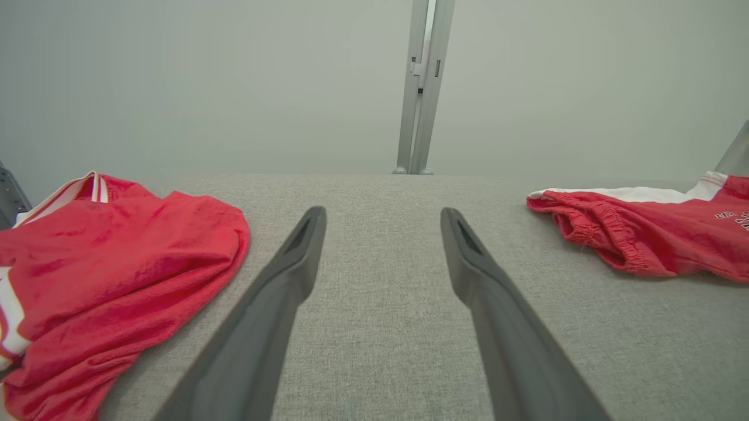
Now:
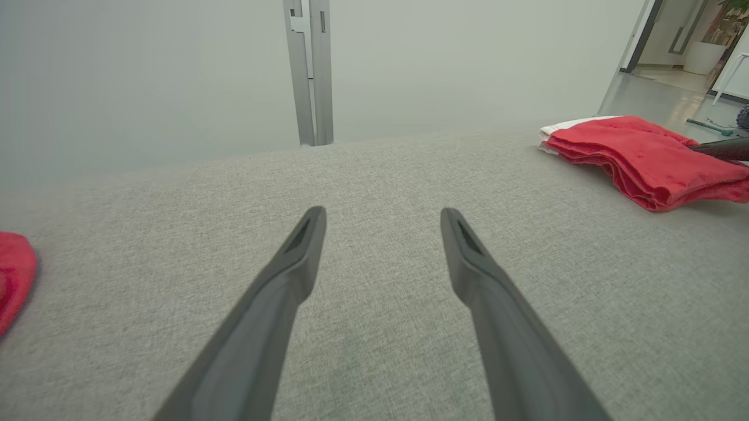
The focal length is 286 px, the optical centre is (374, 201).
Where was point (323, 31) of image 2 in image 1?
[436, 76]
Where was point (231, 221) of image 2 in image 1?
[367, 229]
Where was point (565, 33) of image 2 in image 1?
[681, 91]
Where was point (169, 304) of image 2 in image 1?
[335, 278]
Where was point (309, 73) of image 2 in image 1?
[416, 112]
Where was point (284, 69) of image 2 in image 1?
[396, 105]
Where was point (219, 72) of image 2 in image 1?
[345, 103]
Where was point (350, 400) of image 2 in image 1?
[455, 366]
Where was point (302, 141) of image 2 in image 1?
[398, 166]
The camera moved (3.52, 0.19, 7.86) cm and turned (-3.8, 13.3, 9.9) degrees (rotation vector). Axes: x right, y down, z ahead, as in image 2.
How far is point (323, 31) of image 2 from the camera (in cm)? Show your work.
Same point in image 1: (436, 76)
Lens distortion: small
Without the rotation = (436, 76) rotated by (3.8, -13.3, -9.9) degrees = (346, 51)
Disparity in x = 346 - 323 = 23 px
Pixels from centre = 346 - 374 = -28 px
Depth = (focal length * move right - pixels from centre * move ahead) / disparity = (286 * 3.52 - (-28) * 7.86) / 23 = (1006.72 - (-220.08)) / 23 = 1226.8 / 23 = 53.3 cm
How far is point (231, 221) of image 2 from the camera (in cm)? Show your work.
Same point in image 1: (367, 229)
Lens distortion: small
Without the rotation = (367, 229) rotated by (3.8, -13.3, -9.9) degrees = (303, 217)
Disparity in x = 303 - 231 = 72 px
Pixels from centre = 303 - 374 = -71 px
Depth = (focal length * move right - pixels from centre * move ahead) / disparity = (286 * 3.52 - (-71) * 7.86) / 72 = (1006.72 - (-558.06)) / 72 = 1564.78 / 72 = 21.7 cm
